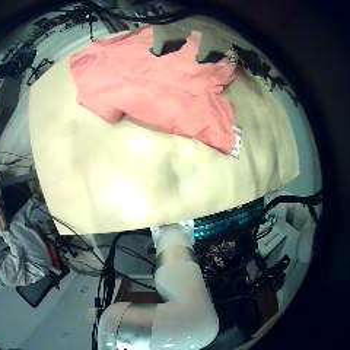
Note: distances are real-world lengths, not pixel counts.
A straight line from pixel (91, 257) to pixel (48, 124) would be 1627 mm long.
In this image, the depth of pixel (133, 162) is roughly 256 mm.
The estimated depth of pixel (119, 216) from the camera is 258 mm.
The Euclidean distance from pixel (133, 162) to pixel (165, 198) measures 123 mm.
